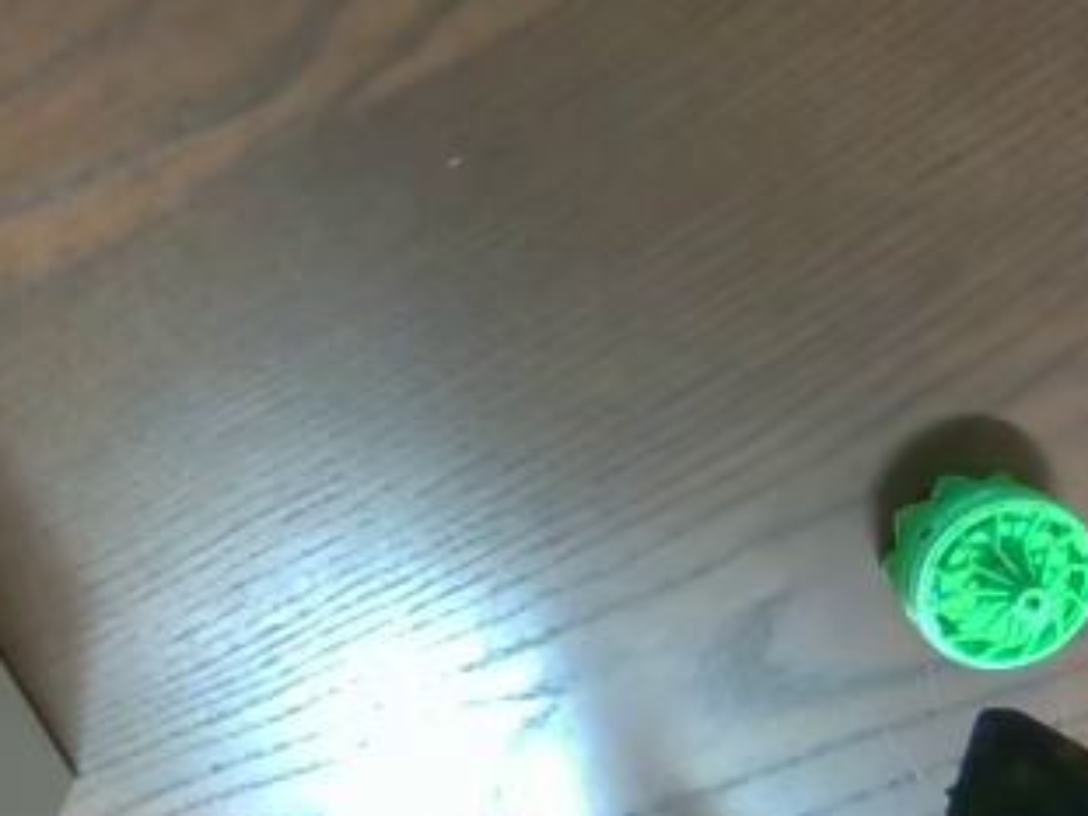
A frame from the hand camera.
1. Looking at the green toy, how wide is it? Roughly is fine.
5 centimeters.
